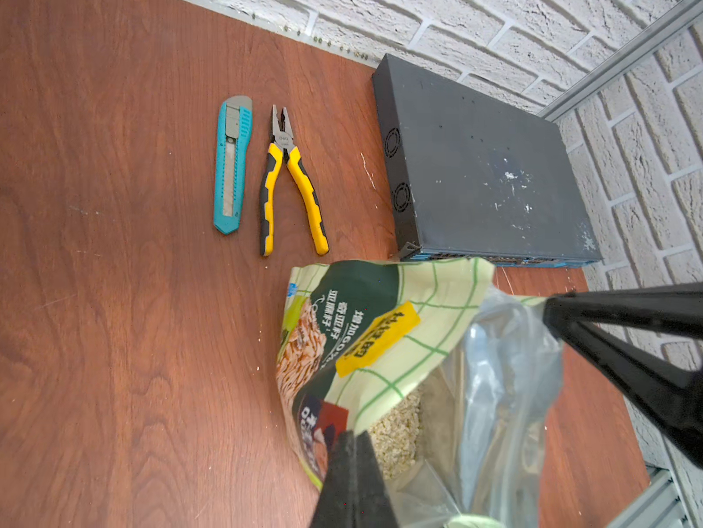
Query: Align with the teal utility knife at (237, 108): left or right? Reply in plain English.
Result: From what I can see, left.
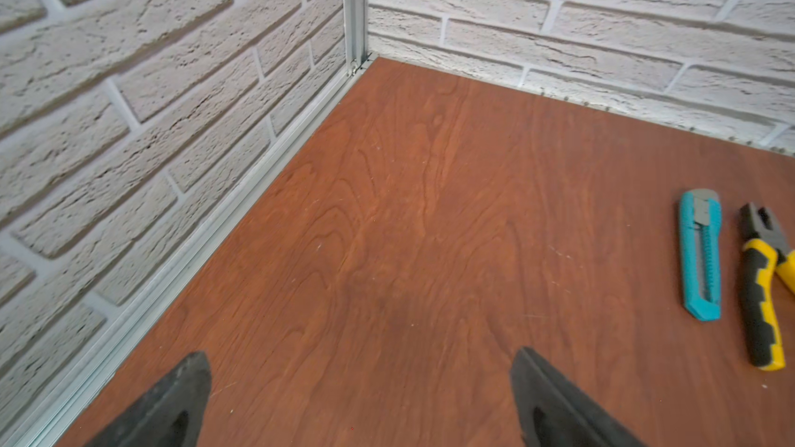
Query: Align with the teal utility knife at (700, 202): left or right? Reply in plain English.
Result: From what I can see, right.
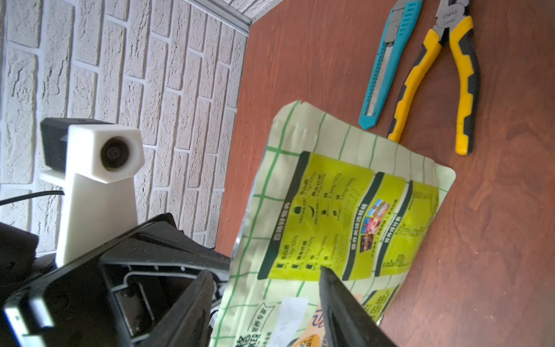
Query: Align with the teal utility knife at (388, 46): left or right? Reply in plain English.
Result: From what I can see, right.
